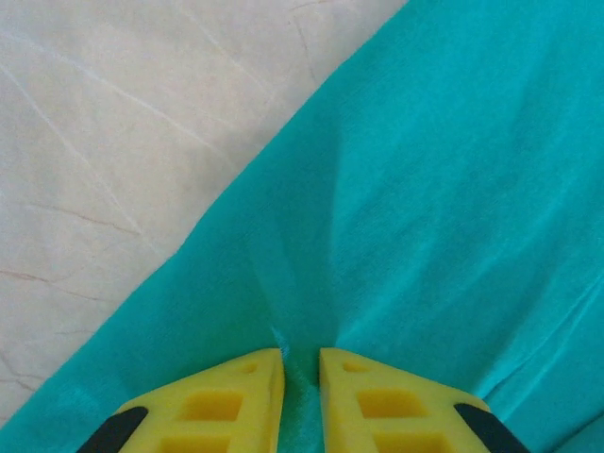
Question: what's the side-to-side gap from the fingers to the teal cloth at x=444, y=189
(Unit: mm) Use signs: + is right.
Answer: +36

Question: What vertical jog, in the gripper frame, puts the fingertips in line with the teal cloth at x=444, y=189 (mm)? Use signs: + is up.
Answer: +41

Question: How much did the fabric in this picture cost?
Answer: Can't tell from the photo.

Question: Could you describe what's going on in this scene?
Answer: A gripper with two yellow fingers is held over a teal cloth with soft folds and creases. The cloth lies diagonally across a pale, marble-like surface with thin white and reddish-brown veins.

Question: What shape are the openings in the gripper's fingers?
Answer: Roughly rectangular.

